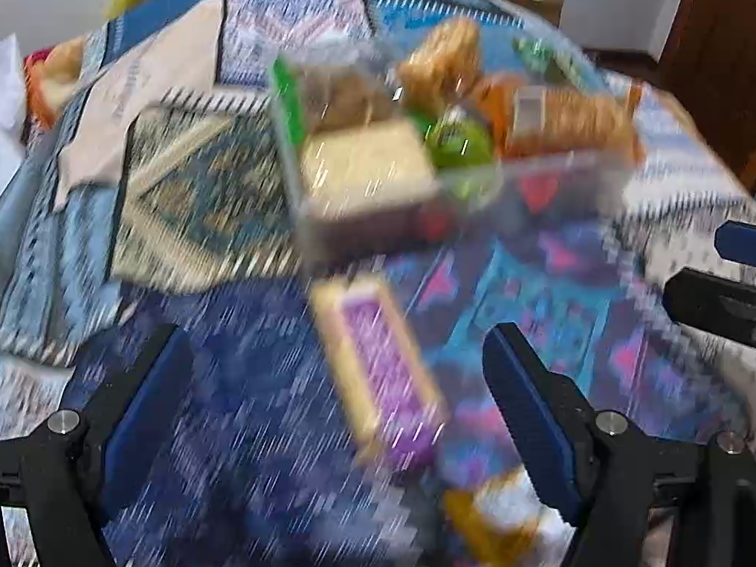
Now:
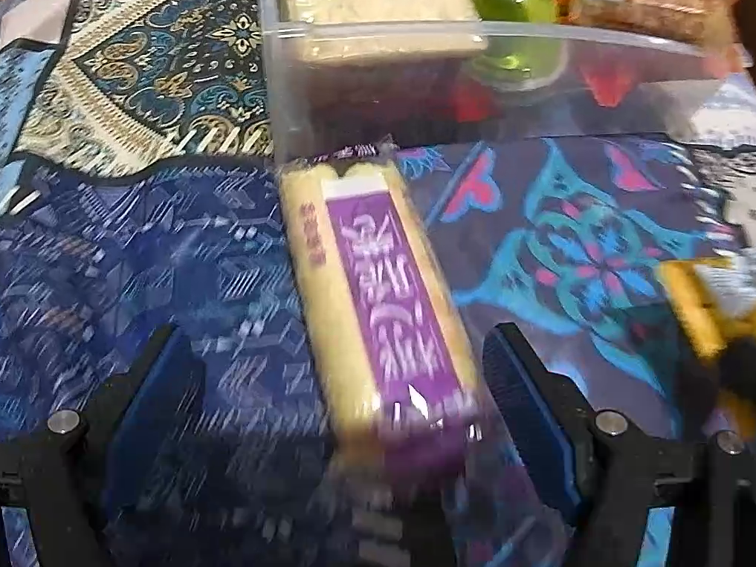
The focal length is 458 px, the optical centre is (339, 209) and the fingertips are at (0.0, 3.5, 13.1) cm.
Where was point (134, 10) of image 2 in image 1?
[176, 155]
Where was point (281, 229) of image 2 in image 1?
[311, 323]
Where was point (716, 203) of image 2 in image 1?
[637, 265]
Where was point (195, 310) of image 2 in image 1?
[260, 379]
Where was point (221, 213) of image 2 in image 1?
[269, 315]
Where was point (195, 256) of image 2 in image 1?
[256, 345]
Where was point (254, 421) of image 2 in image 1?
[306, 441]
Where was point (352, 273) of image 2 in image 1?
[358, 348]
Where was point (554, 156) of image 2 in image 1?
[499, 251]
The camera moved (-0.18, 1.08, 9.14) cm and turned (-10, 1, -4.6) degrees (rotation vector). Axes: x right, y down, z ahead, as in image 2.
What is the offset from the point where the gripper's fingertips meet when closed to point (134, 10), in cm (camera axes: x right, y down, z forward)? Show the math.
In image 1: (176, 155)
Lens distortion: too large to triangulate
Depth by eye ≈ 25.5 cm
Right of the camera ≈ -13.3 cm
Down from the camera ≈ -12.9 cm
From the fingertips = (right, down, depth) - fingertips = (-13.3, -12.9, 25.5) - (0.0, 3.5, 13.1) = (-13.3, -16.4, 12.4) cm
Between the fingers? no
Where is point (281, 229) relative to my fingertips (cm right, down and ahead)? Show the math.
In image 1: (311, 323)
Lens distortion: small
With the camera's turn undone = (311, 323) rotated by (10, -1, 4.6) degrees = (298, 238)
Disparity in x = 298 - 281 = 17 px
Pixels from centre = 298 - 339 = -41 px
Depth = (focal length * move right - pixels from centre * move ahead) / disparity = (458 * (-0.18) - (-41) * 9.14) / 17 = (-82.44 - (-374.74)) / 17 = 292.3 / 17 = 17.2 cm
Right of the camera = (x - centre x) * depth / focal length = (281 - 339) * 17.2 / 458 = -2.2 cm
Down from the camera = (y - centre y) * depth / focal length = (229 - 209) * 17.2 / 458 = 0.8 cm
From the fingertips = (right, down, depth) - fingertips = (-2.2, 0.8, 17.2) - (0.0, 3.5, 13.1) = (-2.2, -2.7, 4.1) cm
Between the fingers? no
